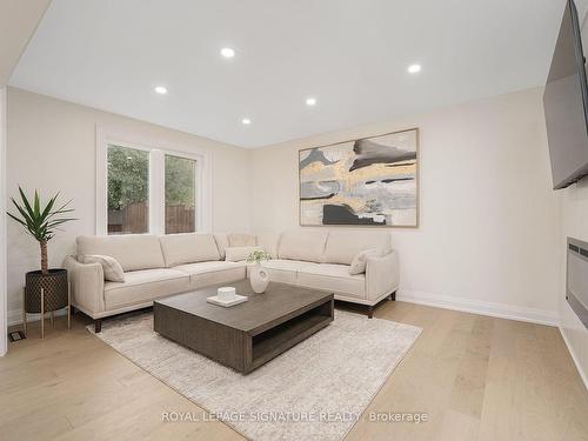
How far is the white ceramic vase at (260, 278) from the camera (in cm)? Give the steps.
Edges: (256, 262), (262, 293)
Actual span ≈ 30.9 cm
Span in pixels = √((262 − 256)² + (293 − 262)²) = 32 px
Focal length ≈ 290 px
Distance from the camera = focal length × actual span ÷ span in pixels = 290 × 30.9 ÷ 32 = 280.0 cm
